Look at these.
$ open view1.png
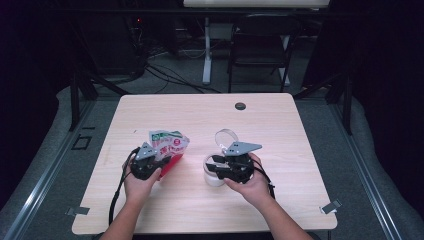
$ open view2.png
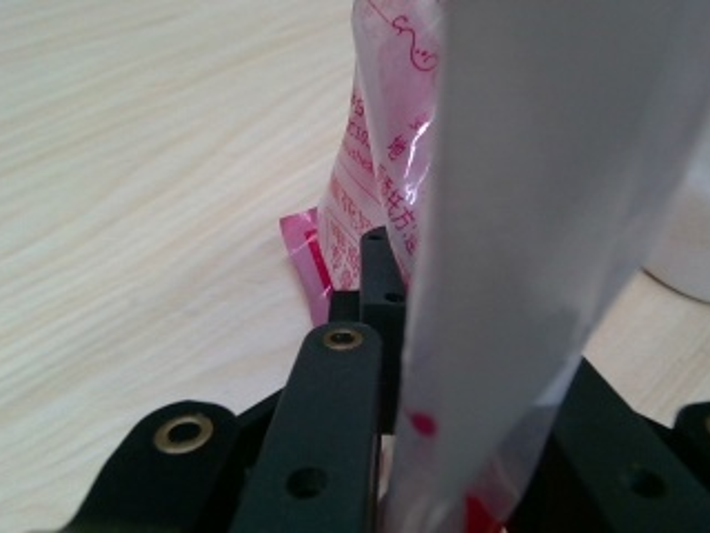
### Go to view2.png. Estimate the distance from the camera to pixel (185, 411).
6.5 centimeters

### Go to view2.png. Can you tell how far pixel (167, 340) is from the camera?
17.6 centimeters

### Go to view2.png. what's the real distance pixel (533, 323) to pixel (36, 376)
17.4 centimeters

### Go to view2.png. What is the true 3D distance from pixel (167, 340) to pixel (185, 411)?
12.0 centimeters

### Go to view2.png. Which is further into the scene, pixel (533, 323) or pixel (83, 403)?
Pixel (83, 403)

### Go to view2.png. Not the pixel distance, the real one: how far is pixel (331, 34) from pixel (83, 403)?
24.4 centimeters

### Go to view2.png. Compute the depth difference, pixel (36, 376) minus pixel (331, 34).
-12.8 centimeters

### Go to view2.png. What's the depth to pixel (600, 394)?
6.5 centimeters

